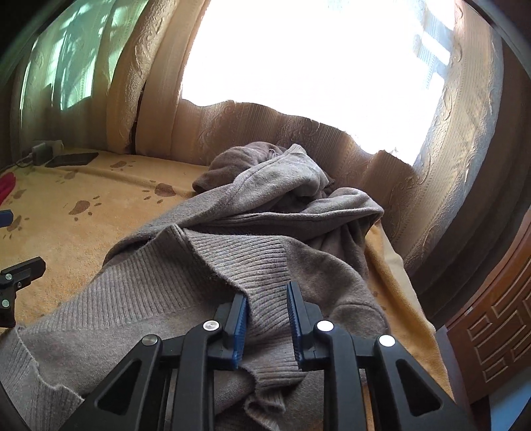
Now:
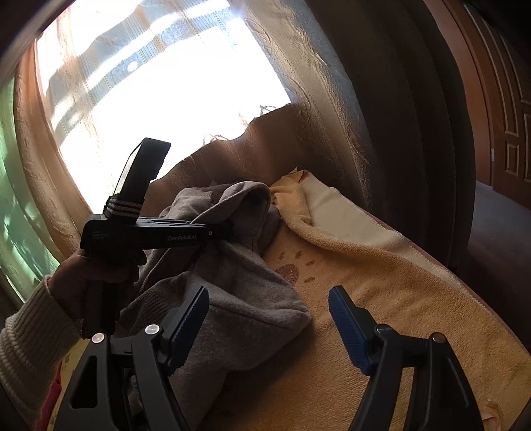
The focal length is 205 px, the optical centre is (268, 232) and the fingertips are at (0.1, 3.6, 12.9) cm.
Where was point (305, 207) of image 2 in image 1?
[383, 255]
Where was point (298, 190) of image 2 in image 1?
[381, 236]
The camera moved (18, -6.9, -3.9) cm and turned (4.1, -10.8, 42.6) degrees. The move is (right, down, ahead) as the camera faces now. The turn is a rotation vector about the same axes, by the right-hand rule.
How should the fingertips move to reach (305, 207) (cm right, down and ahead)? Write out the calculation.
Same point in image 1: (383, 255)
Lens distortion: too large to triangulate
Depth ≈ 31.0 cm
Right of the camera ≈ 5.8 cm
Down from the camera ≈ -3.9 cm
From the fingertips = (right, down, depth) - fingertips = (5.8, -3.9, 31.0) - (0.1, 3.6, 12.9) = (5.7, -7.5, 18.1) cm
Would closing now pinch that exact spot? no
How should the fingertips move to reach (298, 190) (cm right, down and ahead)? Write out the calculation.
Same point in image 1: (381, 236)
Lens distortion: too large to triangulate
Depth ≈ 35.4 cm
Right of the camera ≈ 5.3 cm
Down from the camera ≈ -7.6 cm
From the fingertips = (right, down, depth) - fingertips = (5.3, -7.6, 35.4) - (0.1, 3.6, 12.9) = (5.2, -11.2, 22.5) cm
Would closing now pinch that exact spot? no
